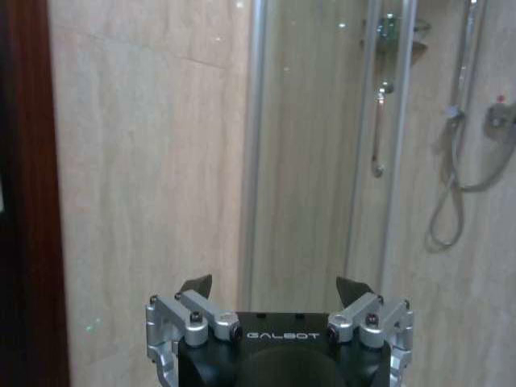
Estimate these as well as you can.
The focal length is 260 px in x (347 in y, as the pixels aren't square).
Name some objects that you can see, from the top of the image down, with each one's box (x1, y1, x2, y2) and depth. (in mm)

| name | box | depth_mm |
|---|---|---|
| dark wooden door frame | [0, 0, 69, 387] | 558 |
| glass shower door | [247, 0, 415, 311] | 659 |
| corner shower shelf | [360, 17, 431, 64] | 552 |
| metal door handle | [372, 81, 394, 178] | 589 |
| silver shower hose | [426, 106, 516, 252] | 1164 |

